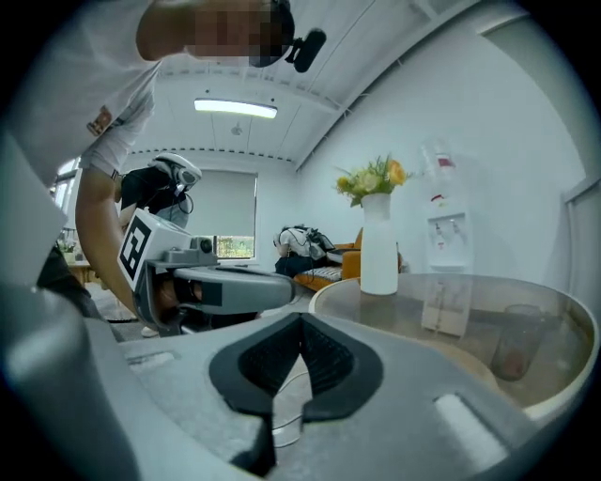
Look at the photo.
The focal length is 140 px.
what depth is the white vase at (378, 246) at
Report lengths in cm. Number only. 30.9
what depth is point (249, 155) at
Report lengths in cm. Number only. 312.6
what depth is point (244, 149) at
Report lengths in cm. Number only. 294.2
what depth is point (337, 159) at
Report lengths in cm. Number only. 218.3
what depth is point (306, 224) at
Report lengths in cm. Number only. 322.8
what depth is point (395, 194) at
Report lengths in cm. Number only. 128.4
